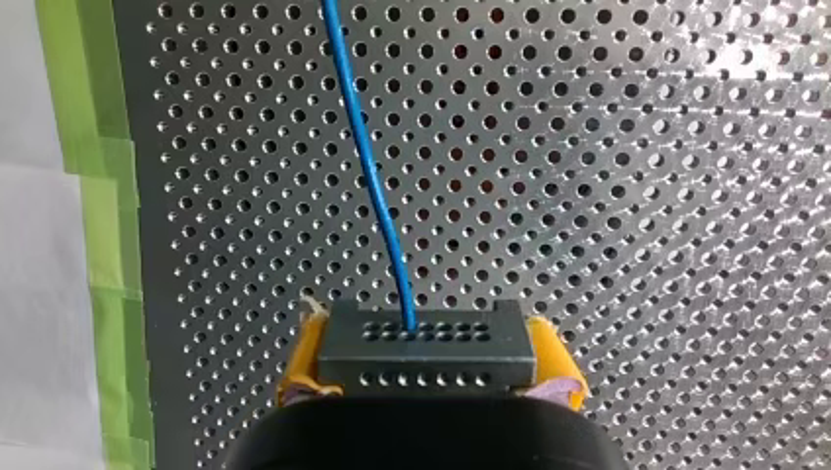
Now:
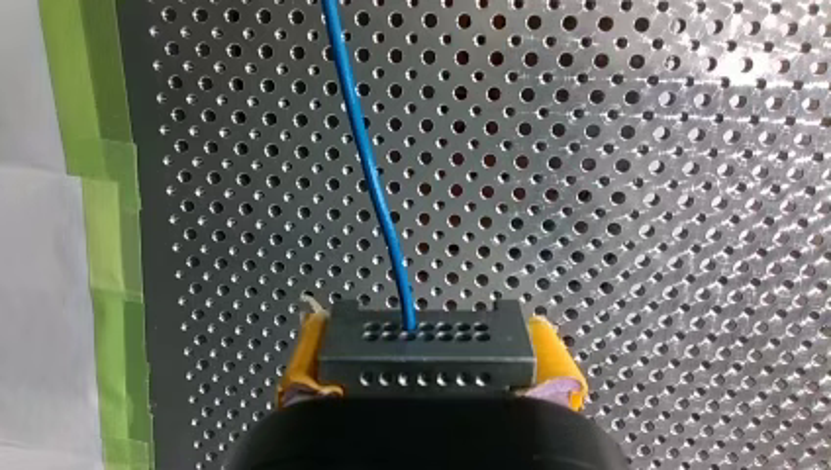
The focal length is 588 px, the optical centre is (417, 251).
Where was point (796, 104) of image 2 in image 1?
[796, 96]
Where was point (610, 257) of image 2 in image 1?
[610, 251]
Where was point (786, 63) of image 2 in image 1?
[786, 55]
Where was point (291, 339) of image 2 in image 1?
[290, 336]
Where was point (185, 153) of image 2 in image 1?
[183, 150]
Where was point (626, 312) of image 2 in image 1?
[626, 306]
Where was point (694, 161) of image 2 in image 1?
[694, 154]
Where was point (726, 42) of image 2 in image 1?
[725, 34]
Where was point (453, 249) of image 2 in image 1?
[453, 245]
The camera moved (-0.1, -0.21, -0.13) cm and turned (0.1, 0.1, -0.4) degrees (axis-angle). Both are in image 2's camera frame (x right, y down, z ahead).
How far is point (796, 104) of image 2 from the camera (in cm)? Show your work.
Match in image 1: (796, 96)
Lens distortion: small
With the camera's turn undone = (796, 96) rotated by (-0.1, -0.1, 0.4) degrees = (795, 100)
Parallax in y = 100 - 104 = -4 px, too small to triangulate
Estimated depth: about 33.9 cm
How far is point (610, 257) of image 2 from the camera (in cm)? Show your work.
Match in image 1: (610, 251)
Lens distortion: small
With the camera's turn undone = (610, 251) rotated by (-0.1, -0.1, 0.4) degrees = (609, 253)
Parallax in y = 253 - 257 = -4 px, too small to triangulate
Estimated depth: about 38.6 cm
